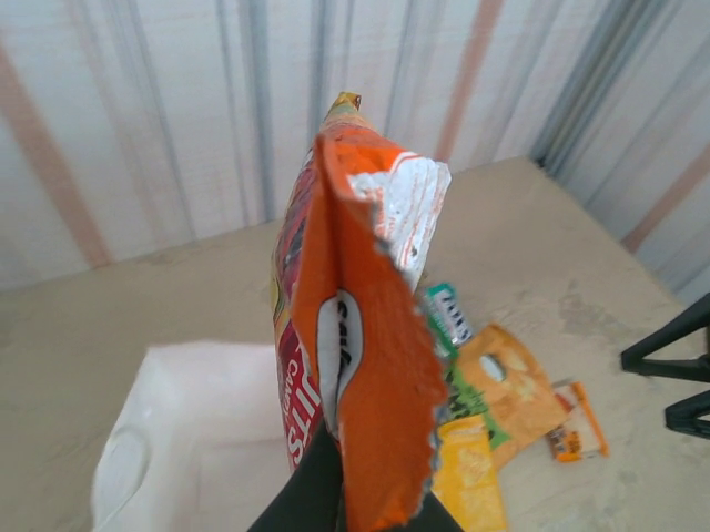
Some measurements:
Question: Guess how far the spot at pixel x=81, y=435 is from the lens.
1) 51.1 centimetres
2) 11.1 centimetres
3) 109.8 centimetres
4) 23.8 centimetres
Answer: 1) 51.1 centimetres

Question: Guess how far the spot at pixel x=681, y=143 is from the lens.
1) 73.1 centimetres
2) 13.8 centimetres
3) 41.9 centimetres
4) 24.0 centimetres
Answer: 1) 73.1 centimetres

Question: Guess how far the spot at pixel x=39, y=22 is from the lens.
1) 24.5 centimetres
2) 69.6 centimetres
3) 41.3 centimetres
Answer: 3) 41.3 centimetres

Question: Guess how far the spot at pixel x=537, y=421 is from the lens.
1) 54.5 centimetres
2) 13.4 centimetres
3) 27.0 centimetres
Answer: 1) 54.5 centimetres

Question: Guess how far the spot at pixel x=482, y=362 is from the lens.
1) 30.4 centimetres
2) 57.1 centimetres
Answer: 2) 57.1 centimetres

